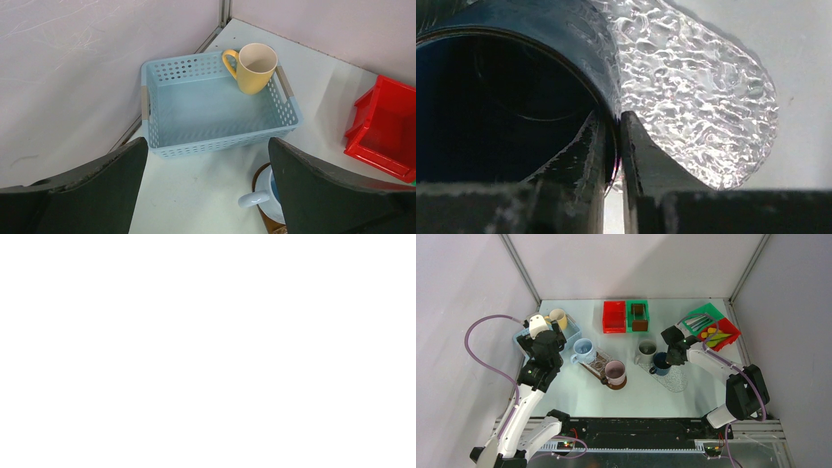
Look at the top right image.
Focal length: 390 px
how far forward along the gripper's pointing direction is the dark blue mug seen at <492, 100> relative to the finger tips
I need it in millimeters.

I'd say 38 millimeters.

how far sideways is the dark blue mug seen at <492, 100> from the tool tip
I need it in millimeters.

For the dark blue mug seen at <492, 100>: 65 millimeters left.

